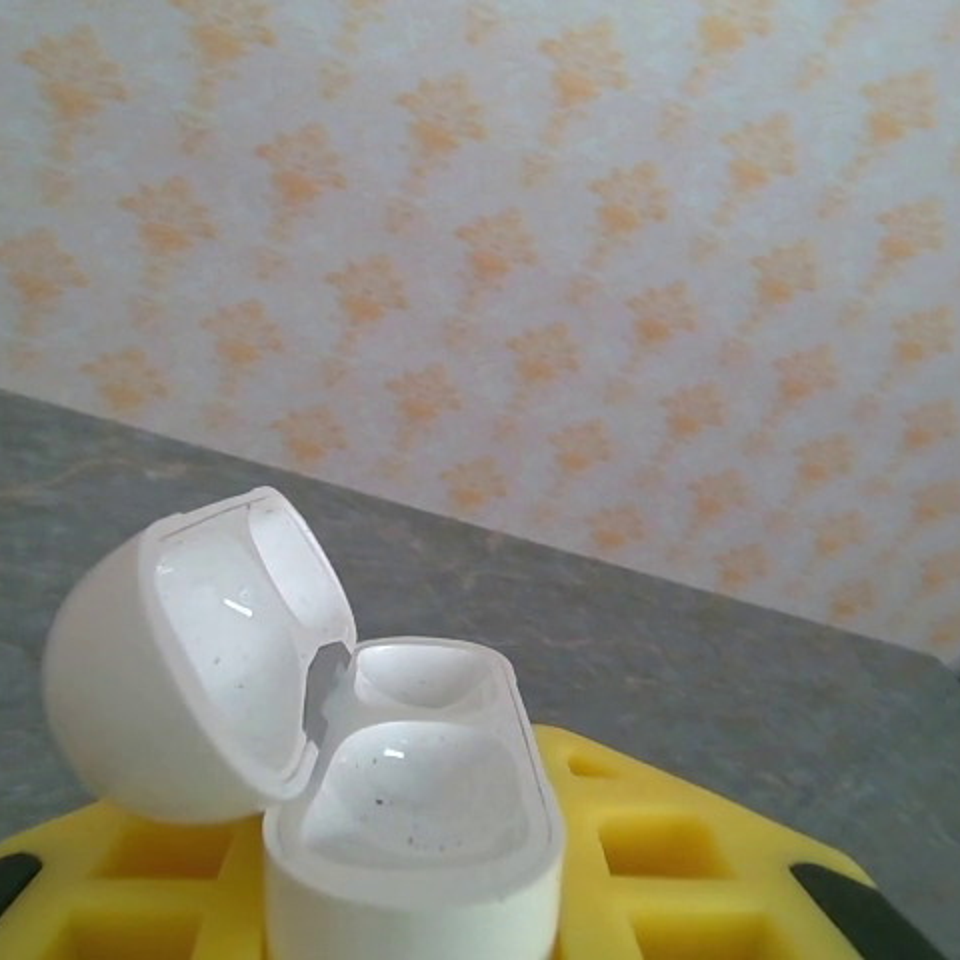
In the camera's frame, what displacement brings the cream wallpaper at x=647, y=285 to where the lid at x=199, y=651 is? Give left/right, up/down and forward/back. [m] Positive means left and down and forward. Answer in JSON.

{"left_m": 0.198, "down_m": 0.159, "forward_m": -0.517}

Taking the cream wallpaper at x=647, y=285 as the fixed target, in which direction, right or left, must the white rounded glossy charging case at x=217, y=691 travel within the frame? Answer in JSON.

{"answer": "right"}

If the gripper picked up the white rounded glossy charging case at x=217, y=691, would it bring it closer to the camera or farther from the camera to place it at the cream wallpaper at x=647, y=285? Answer in JSON.

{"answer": "farther"}

Would a finger opening of 0.01 m be wide enough for the lid at x=199, y=651? Answer in JSON.

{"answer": false}

Image-space vertical direction needed to move the white rounded glossy charging case at x=217, y=691 onto the cream wallpaper at x=647, y=285: up or down? Answer in JSON.

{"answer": "up"}

